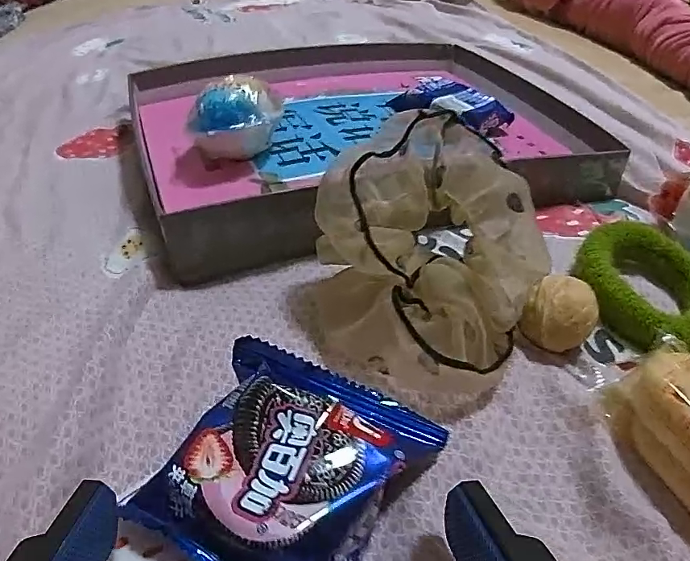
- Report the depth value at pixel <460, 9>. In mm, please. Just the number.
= 716
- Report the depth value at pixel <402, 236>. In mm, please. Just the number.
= 185
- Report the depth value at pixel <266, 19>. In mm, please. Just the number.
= 574
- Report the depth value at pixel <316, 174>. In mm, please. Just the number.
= 284
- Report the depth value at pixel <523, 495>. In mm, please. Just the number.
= 136
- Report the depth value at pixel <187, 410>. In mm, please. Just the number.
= 153
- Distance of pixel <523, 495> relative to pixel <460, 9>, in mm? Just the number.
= 787
